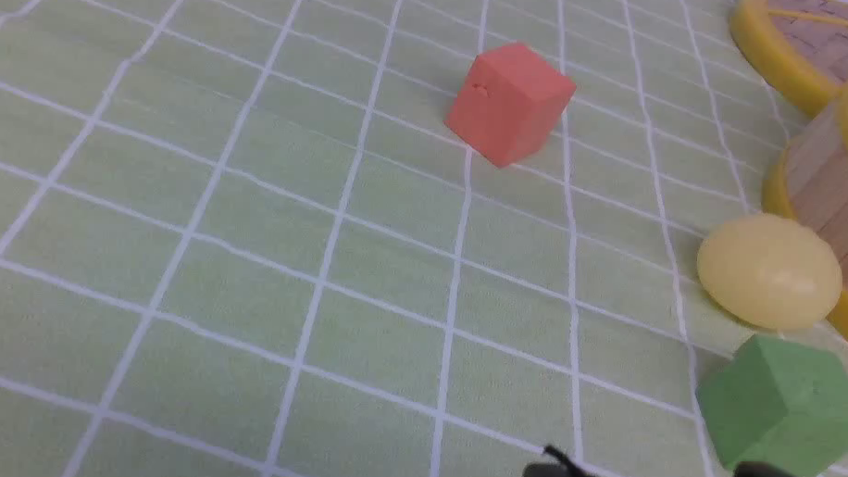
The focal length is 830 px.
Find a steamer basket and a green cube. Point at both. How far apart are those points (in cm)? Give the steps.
Steamer basket: at (840, 183), depth: about 37.5 cm
Green cube: at (787, 420), depth: about 26.6 cm
Difference in the image plane: about 12.4 cm
Depth difference = 37.5 - 26.6 = 10.9 cm
Distance = sqrt(difference in the image plane^2 + depth difference^2) = sqrt(12.4^2 + 10.9^2) = 16.5 cm
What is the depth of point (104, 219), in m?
0.27
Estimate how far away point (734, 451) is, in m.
0.28
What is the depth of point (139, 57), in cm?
34.2
